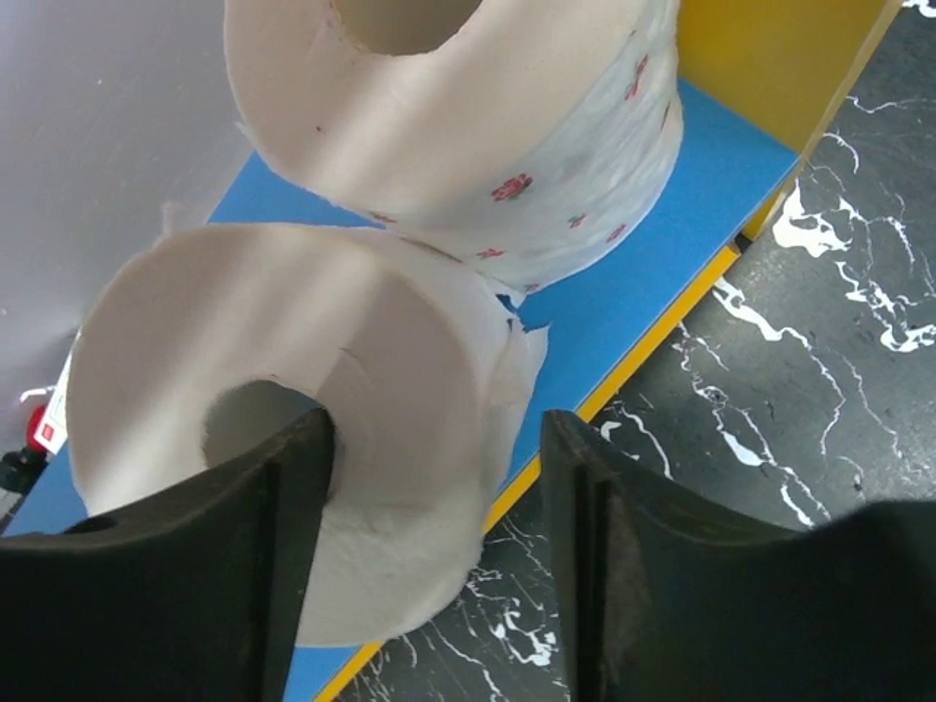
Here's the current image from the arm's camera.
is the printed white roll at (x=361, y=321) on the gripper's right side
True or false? false
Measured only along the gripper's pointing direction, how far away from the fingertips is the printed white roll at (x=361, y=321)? Estimated 11 millimeters.
